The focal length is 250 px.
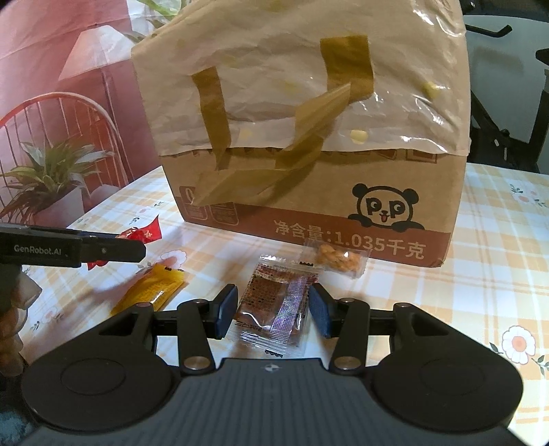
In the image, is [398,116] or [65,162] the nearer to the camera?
[398,116]

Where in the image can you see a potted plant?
(51, 178)

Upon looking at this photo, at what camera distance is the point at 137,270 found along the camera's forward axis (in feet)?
0.801

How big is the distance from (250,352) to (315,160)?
0.423 feet

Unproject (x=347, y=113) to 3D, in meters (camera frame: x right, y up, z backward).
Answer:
(0.044, 0.066, -0.135)

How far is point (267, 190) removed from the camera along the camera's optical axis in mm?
208

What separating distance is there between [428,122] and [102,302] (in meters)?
0.305

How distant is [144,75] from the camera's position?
20.0cm

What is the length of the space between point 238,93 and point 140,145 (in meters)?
0.533

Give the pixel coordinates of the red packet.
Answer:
[141, 235]

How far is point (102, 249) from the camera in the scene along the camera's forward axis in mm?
146

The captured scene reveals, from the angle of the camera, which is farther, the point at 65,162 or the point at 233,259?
the point at 65,162

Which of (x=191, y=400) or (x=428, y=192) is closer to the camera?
(x=191, y=400)

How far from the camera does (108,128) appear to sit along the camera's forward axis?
0.493 meters

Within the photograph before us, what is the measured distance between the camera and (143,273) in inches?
9.14

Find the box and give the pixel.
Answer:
[309,137]

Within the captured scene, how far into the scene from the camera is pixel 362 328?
0.073 meters

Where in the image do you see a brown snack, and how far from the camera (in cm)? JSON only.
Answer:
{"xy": [271, 309], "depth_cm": 13.7}

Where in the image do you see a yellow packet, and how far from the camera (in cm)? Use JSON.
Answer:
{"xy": [151, 293], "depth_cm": 19.4}

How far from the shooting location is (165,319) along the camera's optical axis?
85 millimetres

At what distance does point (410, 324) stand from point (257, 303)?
0.089 metres

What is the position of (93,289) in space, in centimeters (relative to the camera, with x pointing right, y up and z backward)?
(-19.9, -7.0, -22.9)
